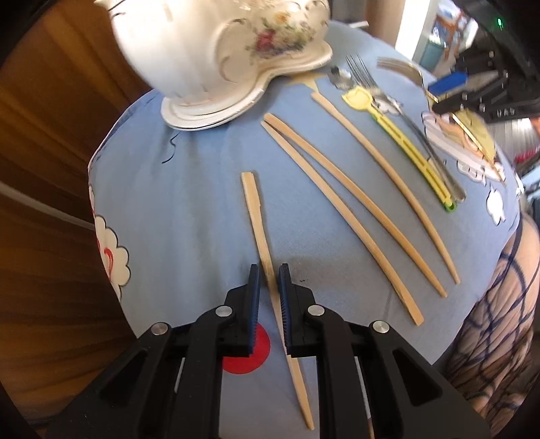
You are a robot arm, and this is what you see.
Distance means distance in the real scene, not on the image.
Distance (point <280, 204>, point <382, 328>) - 97 millimeters
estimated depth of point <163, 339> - 58 millimeters
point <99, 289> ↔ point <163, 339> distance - 382 millimeters
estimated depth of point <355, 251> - 122 millimeters
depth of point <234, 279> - 126 millimeters
